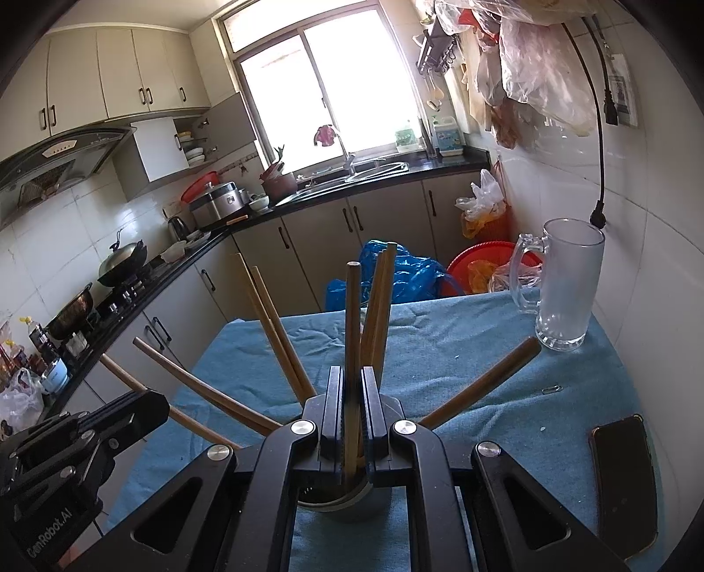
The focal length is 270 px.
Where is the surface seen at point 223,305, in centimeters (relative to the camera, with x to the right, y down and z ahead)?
(-66.7, 0.9, 135.7)

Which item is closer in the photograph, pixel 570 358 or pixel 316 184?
pixel 570 358

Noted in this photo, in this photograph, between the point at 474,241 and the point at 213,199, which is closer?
the point at 474,241

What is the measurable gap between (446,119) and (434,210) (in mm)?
642

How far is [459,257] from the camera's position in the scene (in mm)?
742

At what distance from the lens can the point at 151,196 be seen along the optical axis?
138.2 cm

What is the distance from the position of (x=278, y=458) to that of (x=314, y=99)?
2.03m

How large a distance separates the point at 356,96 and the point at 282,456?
6.425 feet

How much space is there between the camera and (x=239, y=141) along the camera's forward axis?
1.60m

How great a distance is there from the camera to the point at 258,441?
11.77 inches

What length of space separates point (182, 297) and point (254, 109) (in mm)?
1475

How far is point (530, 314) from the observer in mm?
336

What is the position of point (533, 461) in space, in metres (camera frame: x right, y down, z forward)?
(0.179, 0.151, 0.180)

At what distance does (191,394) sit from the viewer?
405 millimetres

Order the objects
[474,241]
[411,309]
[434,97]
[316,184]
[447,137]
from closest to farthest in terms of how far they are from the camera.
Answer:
[411,309], [474,241], [434,97], [447,137], [316,184]

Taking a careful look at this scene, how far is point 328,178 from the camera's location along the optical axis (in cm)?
166.9

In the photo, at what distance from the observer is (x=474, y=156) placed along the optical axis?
1129 millimetres

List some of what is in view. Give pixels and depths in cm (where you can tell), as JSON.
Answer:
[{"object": "black phone", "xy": [625, 484]}, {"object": "paper clip", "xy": [552, 390], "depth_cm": 22.9}, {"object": "clear glass mug", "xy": [563, 286]}]
